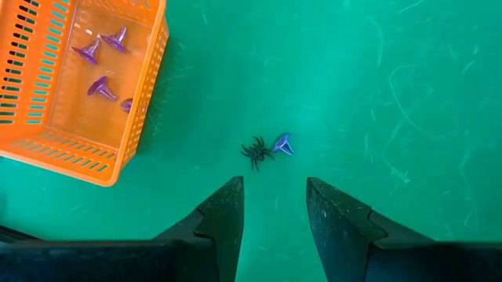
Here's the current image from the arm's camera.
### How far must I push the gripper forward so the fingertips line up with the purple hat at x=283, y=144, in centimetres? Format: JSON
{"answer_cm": 13.6}

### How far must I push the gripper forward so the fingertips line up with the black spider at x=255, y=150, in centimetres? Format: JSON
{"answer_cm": 13.7}

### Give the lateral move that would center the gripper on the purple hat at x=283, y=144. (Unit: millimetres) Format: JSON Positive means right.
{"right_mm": 19}

